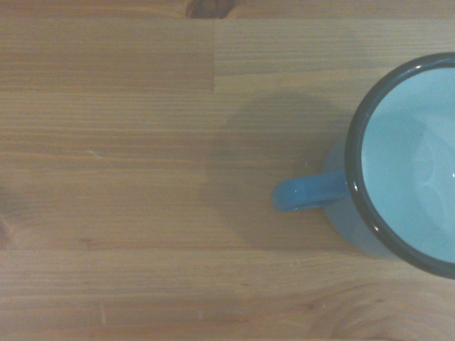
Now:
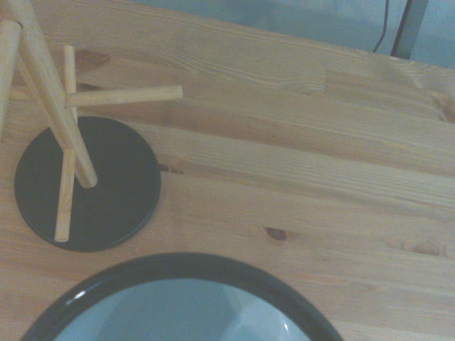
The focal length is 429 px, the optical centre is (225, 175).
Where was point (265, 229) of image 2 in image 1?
out of view
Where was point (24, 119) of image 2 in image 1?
out of view
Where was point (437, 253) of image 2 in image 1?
out of view
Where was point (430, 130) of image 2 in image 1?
out of view
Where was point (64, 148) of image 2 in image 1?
out of view
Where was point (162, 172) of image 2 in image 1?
out of view
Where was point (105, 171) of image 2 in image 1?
out of view
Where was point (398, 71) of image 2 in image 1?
out of view
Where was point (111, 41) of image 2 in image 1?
out of view
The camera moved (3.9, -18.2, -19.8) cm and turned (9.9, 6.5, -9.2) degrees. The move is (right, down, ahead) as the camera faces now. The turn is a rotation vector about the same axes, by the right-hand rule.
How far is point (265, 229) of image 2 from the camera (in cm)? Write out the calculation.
Same point in image 1: out of view, so can't triangulate
Depth by eye ≈ 51.1 cm
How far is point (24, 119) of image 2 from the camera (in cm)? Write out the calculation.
Same point in image 1: out of view, so can't triangulate
Depth by eye ≈ 50.9 cm
